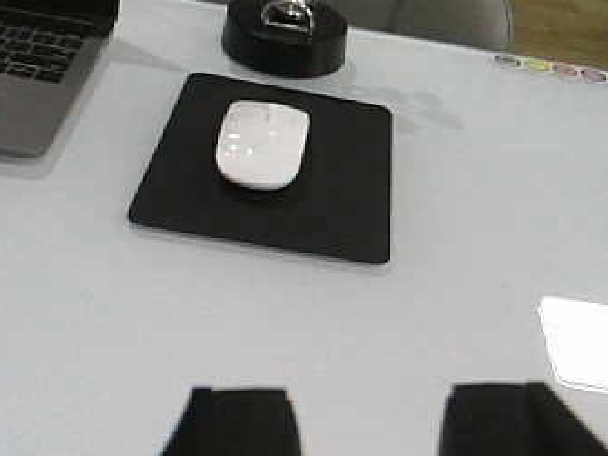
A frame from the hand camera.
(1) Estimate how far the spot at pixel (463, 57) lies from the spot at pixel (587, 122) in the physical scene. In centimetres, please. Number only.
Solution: 13.4
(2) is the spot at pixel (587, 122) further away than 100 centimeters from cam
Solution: No.
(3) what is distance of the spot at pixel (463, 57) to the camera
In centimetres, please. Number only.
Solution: 82.4
